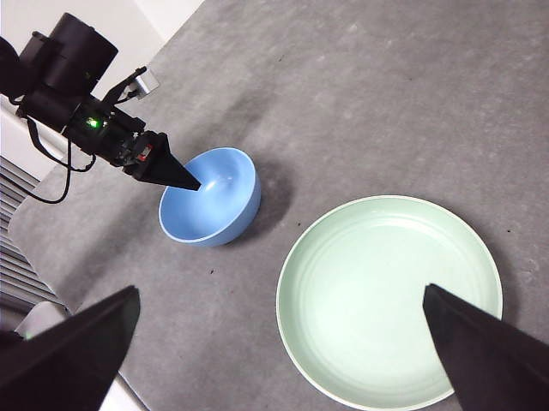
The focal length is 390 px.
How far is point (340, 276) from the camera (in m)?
0.395
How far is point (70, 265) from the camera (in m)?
0.586
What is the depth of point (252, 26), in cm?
72.9
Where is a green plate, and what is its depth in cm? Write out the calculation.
Location: (357, 271)
Edge pixels: (324, 393), (443, 209)
Size in the image = √((443 - 324)² + (393 - 209)²) = 219 px
Real size ≈ 19.8 cm
Distance from the camera = focal length × real size / size in the image = 390 × 19.8 / 219 = 35.3 cm
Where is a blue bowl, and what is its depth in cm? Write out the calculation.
Location: (210, 216)
Edge pixels: (179, 241), (248, 157)
Size in the image = √((248 - 179)² + (241 - 157)²) = 109 px
Real size ≈ 13.0 cm
Distance from the camera = focal length × real size / size in the image = 390 × 13.0 / 109 = 46.5 cm
